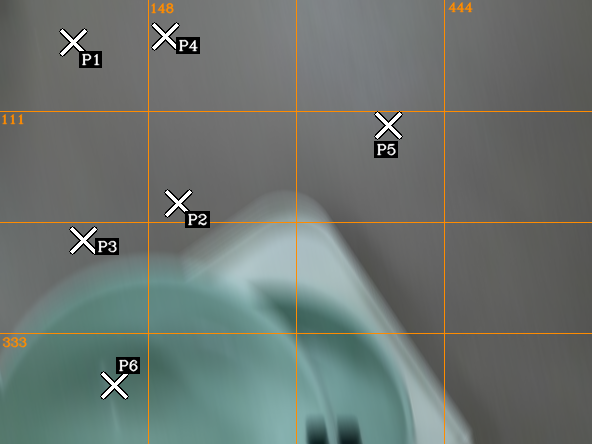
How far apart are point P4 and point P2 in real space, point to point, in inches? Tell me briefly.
Straight-line distance, point P4 to point P2: 5.3 in.
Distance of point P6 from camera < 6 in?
no
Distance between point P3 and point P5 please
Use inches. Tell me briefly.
The distance separating point P3 and point P5 is roughly 9.3 in.
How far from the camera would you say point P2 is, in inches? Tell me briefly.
The distance between the lens and point P2 is 12.2 in.
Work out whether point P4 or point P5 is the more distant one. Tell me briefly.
Of point P4 and point P5, the camera is farther from point P4.
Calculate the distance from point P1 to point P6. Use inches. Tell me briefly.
Point P1 and point P6 sit about 11.4 in from each other.
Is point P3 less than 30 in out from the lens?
yes
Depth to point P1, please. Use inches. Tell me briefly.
Point P1 is at a depth of 13.9 in.
